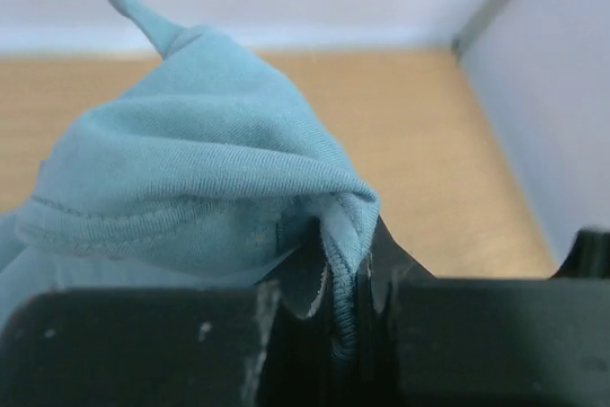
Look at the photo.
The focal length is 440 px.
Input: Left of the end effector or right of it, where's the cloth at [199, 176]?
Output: Left.
